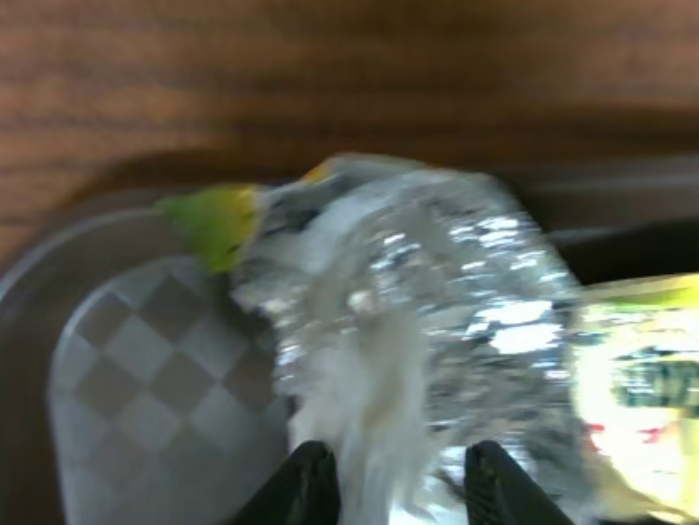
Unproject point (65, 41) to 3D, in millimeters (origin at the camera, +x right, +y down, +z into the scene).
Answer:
(-63, -49, 128)

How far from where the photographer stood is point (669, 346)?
105mm

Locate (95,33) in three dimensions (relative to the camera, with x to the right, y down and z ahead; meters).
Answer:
(-0.056, -0.051, 0.127)

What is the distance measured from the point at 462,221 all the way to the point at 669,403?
0.191 feet

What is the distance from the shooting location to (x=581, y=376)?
107 mm

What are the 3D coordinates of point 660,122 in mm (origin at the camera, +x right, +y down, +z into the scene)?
(71, -32, 121)

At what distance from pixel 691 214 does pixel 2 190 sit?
15.6 centimetres

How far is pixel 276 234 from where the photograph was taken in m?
0.101

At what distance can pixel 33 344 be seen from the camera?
0.128 metres

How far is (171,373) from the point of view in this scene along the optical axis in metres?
0.128

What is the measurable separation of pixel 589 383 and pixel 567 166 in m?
0.048

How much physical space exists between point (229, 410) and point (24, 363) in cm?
4.6

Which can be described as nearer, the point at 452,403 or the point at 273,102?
the point at 452,403

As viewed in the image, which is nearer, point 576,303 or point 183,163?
point 576,303

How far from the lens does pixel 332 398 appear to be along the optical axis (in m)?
0.099

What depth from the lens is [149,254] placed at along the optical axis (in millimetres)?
125

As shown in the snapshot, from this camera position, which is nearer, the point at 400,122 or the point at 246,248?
the point at 246,248

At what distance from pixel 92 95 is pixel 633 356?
13.0 cm

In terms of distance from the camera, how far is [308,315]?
3.97 inches

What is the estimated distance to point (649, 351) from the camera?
106 millimetres

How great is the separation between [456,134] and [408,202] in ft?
0.120
